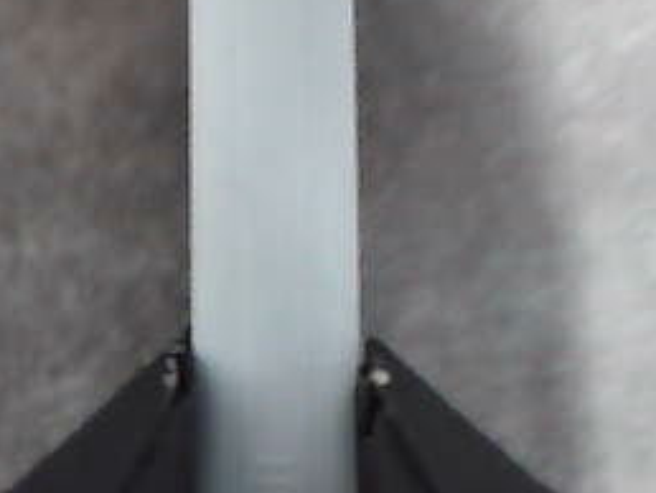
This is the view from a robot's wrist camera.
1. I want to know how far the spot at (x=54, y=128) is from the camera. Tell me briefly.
13.7 centimetres from the camera.
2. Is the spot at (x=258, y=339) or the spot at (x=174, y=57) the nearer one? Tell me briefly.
The spot at (x=258, y=339) is the nearer one.
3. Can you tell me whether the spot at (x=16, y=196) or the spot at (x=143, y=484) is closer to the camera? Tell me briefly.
Pretty sure it's the spot at (x=143, y=484).
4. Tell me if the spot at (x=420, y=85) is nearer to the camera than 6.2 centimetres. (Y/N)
N.
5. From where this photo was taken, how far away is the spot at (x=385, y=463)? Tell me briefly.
That's 11.1 centimetres.
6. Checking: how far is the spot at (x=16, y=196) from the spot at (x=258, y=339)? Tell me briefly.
It's about 3.7 centimetres.
